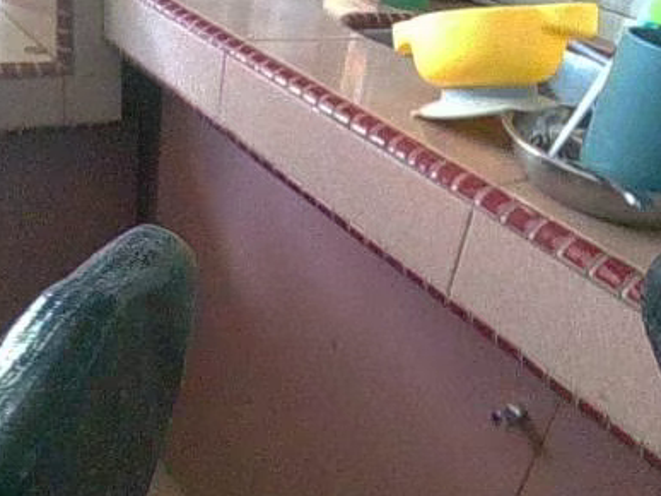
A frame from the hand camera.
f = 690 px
When you look at this photo, can you tell me which of the two, pixel (115, 363) or pixel (506, 325), is positioned farther away from the camera that took it?
Options: pixel (506, 325) | pixel (115, 363)
pixel (506, 325)
What's the depth of pixel (658, 279) in this frame?
Options: 0.03 metres | 0.01 metres | 0.09 metres | 0.05 metres
0.09 metres
How much distance lies between pixel (115, 363) and pixel (391, 310), point to point?
Options: 0.33 metres | 0.47 metres
0.47 metres
Of pixel (593, 199) and pixel (391, 310), which one is farther from the camera?
Options: pixel (391, 310) | pixel (593, 199)
pixel (391, 310)
